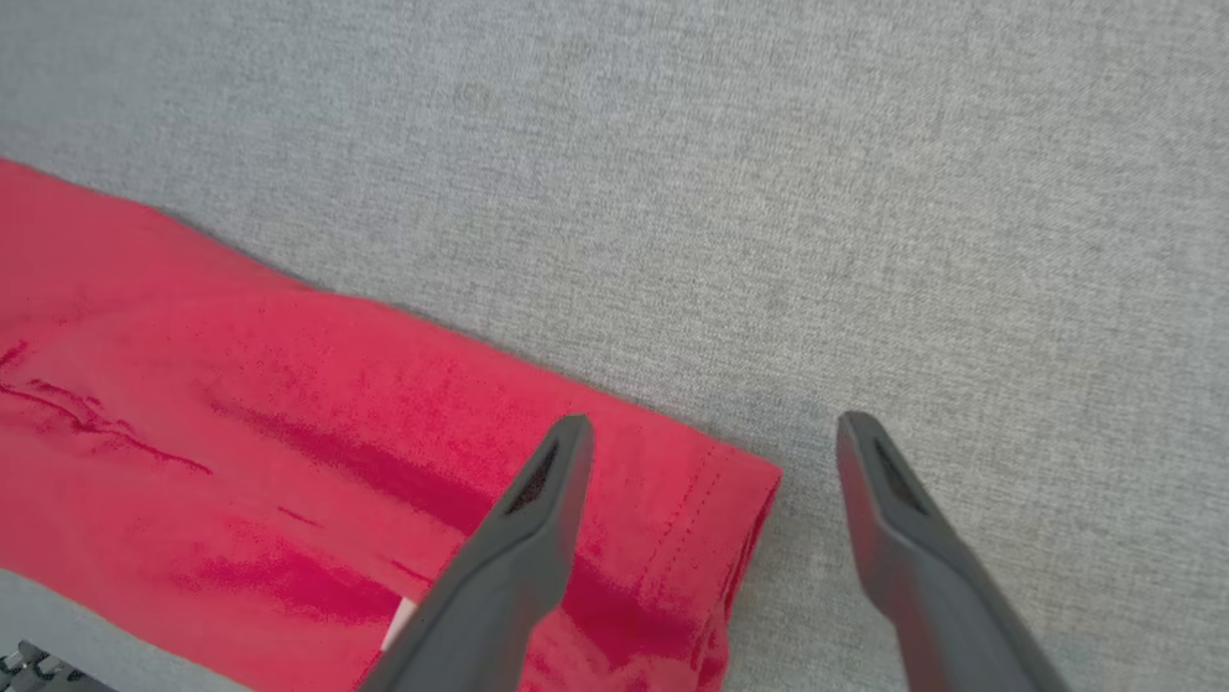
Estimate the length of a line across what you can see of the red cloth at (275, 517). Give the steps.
Physical size ≈ 10.3 cm
Endpoints: (214, 669), (363, 301)
Size in the image = √((363 − 214)² + (669 − 301)²) = 397 px
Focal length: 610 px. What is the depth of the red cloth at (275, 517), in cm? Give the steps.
Distance from the camera = focal length × physical size ÷ size in the image = 610 × 10.3 ÷ 397 = 15.8 cm
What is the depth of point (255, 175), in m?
0.179
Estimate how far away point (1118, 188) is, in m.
0.146
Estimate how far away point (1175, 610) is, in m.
0.139
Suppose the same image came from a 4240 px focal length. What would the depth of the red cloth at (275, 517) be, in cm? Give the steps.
Distance from the camera = focal length × physical size ÷ size in the image = 4240 × 10.3 ÷ 397 = 110.0 cm
